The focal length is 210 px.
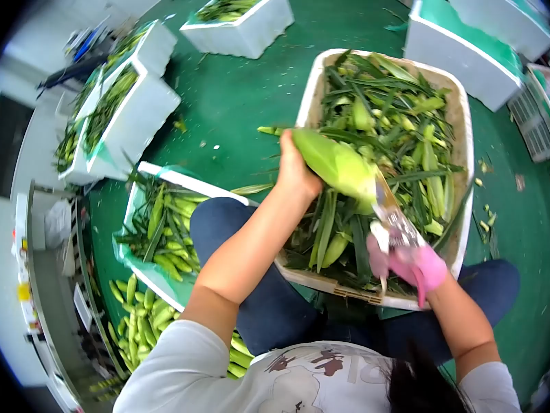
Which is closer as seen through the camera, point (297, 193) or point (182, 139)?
point (297, 193)

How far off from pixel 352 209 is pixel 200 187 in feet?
1.541

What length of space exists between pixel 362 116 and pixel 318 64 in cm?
20.4

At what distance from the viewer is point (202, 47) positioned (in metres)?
1.156

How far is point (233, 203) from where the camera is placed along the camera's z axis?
0.414 meters

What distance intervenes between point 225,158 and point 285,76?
0.545 meters

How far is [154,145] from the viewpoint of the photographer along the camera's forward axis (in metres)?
1.204

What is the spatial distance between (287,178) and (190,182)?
18.77 inches

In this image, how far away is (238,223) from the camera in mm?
376

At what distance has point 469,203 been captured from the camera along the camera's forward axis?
342 mm

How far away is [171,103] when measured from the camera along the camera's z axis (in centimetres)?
95.8

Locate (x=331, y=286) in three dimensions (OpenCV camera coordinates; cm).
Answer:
(12.4, 18.1, 43.7)

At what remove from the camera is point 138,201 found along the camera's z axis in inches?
32.76

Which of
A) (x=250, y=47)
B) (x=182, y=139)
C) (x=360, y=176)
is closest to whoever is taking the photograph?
(x=360, y=176)

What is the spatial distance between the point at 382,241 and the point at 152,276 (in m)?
0.854

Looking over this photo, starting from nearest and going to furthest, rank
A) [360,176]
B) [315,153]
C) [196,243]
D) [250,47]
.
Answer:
[360,176], [315,153], [196,243], [250,47]

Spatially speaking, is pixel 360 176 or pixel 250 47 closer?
pixel 360 176

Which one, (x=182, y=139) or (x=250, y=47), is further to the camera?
(x=182, y=139)

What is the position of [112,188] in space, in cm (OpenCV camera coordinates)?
(-134.0, -13.7, 135.2)

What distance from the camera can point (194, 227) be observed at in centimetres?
38.1

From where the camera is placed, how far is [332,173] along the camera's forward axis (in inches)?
10.42

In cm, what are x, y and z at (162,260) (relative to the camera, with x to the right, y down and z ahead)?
(-51.0, 24.3, 83.3)

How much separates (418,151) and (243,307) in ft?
1.852
